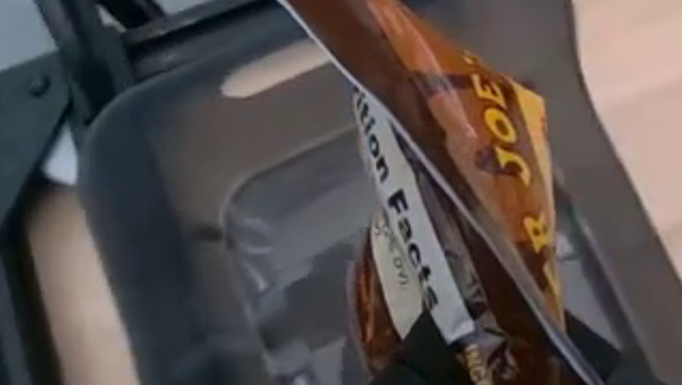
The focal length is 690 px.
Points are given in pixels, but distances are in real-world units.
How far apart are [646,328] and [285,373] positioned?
125mm

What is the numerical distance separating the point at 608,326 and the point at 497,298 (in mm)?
174

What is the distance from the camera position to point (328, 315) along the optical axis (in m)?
0.244

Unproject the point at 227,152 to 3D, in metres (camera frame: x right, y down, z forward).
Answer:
(-0.041, -0.014, 0.260)

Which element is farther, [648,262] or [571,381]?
[648,262]

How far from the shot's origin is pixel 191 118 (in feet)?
0.847

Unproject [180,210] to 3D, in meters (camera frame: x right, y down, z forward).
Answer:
(-0.057, 0.007, 0.257)

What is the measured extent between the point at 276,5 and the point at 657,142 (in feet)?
0.478

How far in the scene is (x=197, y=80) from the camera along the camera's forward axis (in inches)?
10.00

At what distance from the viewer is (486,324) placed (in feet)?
0.249

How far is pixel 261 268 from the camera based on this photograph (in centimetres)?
25.5

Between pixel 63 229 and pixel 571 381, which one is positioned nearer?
pixel 571 381

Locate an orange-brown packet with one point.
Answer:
(443, 206)

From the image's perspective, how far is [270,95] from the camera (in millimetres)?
257

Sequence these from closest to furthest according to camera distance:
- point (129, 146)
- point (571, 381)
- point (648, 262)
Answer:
point (571, 381) → point (648, 262) → point (129, 146)

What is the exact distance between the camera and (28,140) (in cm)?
25.7

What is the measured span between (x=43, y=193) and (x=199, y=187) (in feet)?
0.201

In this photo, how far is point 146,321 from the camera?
247 mm
